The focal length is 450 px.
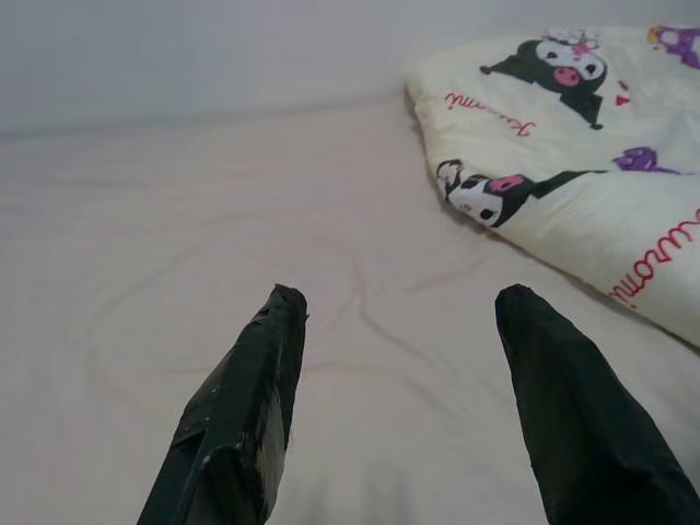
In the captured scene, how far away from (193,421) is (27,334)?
2.042ft

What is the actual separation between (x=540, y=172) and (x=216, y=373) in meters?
0.628

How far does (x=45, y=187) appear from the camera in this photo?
2.621 ft

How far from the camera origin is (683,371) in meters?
0.443

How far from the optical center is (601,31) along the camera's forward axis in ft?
2.725

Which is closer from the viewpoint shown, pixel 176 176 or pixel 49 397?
pixel 49 397

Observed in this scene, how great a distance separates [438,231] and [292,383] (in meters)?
0.557

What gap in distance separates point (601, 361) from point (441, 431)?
15.24 inches

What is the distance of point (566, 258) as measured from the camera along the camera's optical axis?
52.3 cm

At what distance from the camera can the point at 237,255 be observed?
0.628 meters

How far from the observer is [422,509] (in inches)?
15.12

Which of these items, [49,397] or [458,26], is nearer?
[49,397]

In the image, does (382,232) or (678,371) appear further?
(382,232)

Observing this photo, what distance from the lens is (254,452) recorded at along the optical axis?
64mm

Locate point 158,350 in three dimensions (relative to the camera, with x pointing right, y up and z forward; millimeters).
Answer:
(-228, -104, 522)

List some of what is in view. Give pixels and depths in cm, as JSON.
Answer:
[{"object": "quilt", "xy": [568, 143], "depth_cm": 67.3}]

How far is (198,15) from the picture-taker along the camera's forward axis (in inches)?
31.35

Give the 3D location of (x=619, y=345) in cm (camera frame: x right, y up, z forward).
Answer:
(28.3, -8.9, 47.1)
